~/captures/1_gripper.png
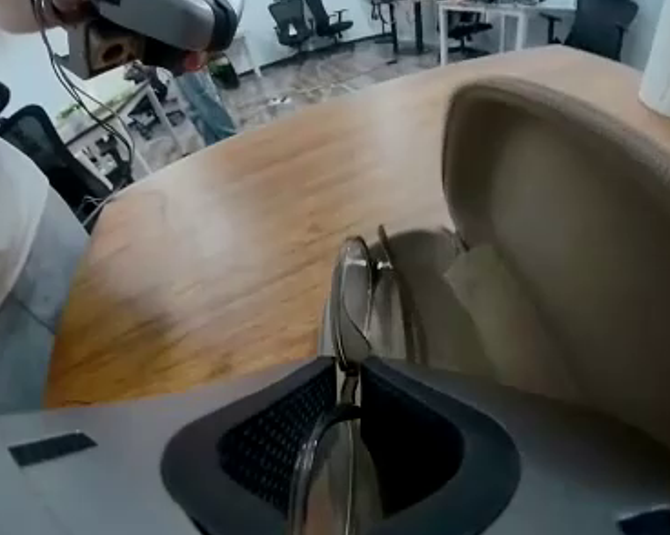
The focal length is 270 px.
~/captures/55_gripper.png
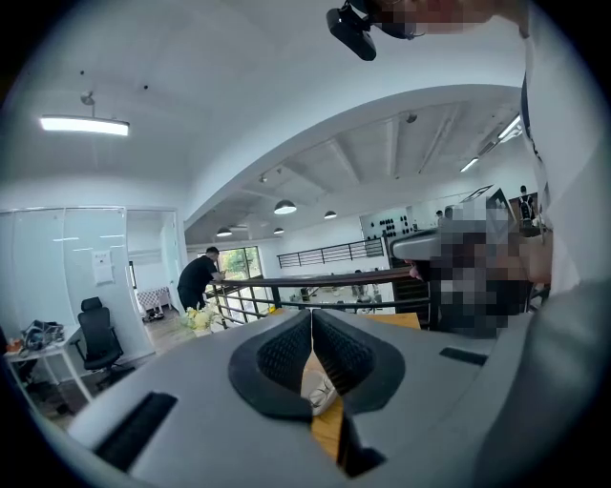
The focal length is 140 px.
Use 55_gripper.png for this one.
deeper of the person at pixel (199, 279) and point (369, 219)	point (369, 219)
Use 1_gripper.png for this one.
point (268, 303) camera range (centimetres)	19.4
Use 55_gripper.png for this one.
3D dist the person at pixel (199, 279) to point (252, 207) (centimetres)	561.5
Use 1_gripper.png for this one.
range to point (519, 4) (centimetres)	121.8
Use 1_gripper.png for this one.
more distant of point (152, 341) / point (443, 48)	point (443, 48)
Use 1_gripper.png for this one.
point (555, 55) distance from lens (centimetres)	37.1
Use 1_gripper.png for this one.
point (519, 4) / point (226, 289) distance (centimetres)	263.1
